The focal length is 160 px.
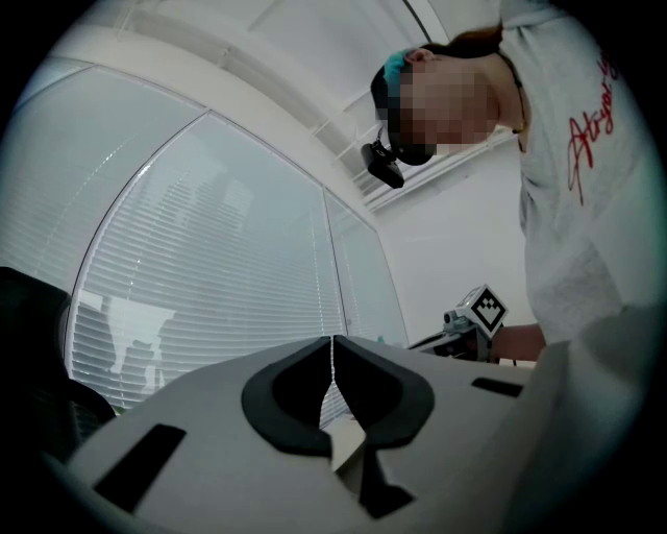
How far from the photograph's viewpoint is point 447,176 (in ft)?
6.210

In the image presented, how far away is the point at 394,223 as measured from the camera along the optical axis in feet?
7.371

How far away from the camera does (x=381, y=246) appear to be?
203.5 cm

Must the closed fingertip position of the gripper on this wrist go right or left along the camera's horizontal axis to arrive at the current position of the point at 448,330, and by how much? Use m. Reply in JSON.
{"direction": "right", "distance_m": 0.202}

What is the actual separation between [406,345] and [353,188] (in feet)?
7.000

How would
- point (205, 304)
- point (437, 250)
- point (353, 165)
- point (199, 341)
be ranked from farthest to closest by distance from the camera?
1. point (353, 165)
2. point (437, 250)
3. point (205, 304)
4. point (199, 341)

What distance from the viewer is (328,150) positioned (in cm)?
198.9

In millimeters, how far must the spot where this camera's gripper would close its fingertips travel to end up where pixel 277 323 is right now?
551

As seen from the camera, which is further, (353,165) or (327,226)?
(353,165)

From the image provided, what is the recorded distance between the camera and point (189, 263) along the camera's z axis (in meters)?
0.400

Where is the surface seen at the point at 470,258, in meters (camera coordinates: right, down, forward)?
(1.573, -0.078, 1.467)

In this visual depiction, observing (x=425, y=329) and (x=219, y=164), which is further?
(x=425, y=329)

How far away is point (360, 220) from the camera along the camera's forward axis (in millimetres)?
1768

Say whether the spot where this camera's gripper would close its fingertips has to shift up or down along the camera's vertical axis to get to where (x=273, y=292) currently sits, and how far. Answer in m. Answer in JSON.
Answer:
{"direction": "down", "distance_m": 0.061}

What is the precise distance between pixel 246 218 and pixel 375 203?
6.436 feet

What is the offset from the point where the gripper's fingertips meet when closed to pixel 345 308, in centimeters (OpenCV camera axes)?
(6.5, 21.1, 82.7)

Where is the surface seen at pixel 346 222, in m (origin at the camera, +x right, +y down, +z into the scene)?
(0.122, -0.398, 1.442)

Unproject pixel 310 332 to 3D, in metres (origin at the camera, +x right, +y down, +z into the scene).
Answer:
(-0.107, 0.308, 0.679)

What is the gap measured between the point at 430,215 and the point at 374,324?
1.740 meters

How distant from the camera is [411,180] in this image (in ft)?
6.129

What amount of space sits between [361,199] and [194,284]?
220.1cm

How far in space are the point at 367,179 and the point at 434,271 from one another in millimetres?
1708

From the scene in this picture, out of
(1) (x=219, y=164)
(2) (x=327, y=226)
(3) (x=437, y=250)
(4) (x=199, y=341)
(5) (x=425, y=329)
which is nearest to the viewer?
(4) (x=199, y=341)

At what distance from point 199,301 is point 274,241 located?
0.423 meters

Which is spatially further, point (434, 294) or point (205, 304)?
point (434, 294)

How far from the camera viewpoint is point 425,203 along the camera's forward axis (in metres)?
2.024

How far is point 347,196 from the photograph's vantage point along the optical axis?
69.60 inches
